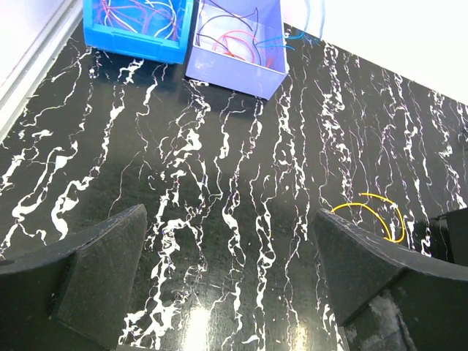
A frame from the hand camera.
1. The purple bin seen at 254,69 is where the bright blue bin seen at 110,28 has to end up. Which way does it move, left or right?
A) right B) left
A
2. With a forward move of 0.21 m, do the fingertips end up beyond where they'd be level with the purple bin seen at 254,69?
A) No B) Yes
A
